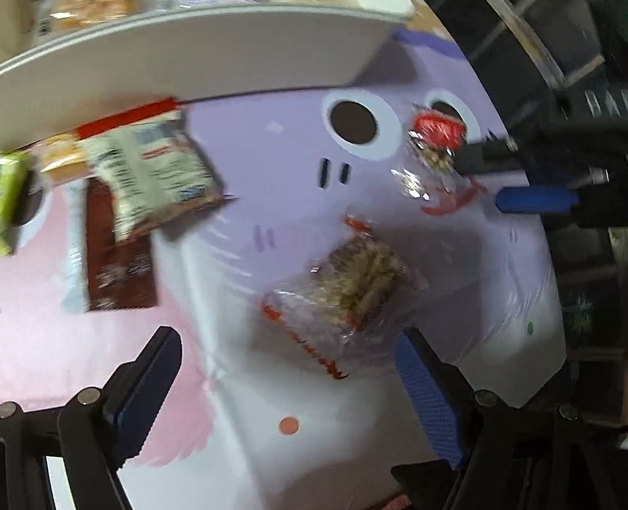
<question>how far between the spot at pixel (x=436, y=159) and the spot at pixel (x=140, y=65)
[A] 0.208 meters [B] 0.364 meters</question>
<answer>A</answer>
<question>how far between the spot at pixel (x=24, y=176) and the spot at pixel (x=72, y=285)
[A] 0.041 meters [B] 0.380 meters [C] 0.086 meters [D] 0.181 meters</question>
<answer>C</answer>
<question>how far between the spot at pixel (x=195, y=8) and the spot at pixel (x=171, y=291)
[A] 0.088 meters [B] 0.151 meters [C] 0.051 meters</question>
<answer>B</answer>
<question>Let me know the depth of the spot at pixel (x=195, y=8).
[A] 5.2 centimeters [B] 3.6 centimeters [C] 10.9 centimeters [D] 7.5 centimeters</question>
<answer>C</answer>
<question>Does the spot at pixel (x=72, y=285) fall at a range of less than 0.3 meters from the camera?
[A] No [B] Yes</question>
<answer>B</answer>
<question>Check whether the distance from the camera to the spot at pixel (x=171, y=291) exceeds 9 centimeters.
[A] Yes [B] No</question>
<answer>A</answer>
